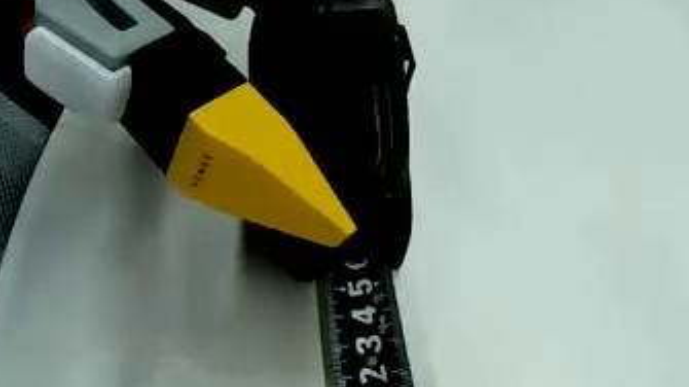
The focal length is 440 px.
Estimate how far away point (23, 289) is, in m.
0.164
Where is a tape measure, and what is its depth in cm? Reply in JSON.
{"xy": [367, 365], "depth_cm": 11.8}
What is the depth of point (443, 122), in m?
0.202
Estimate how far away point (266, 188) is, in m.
0.112
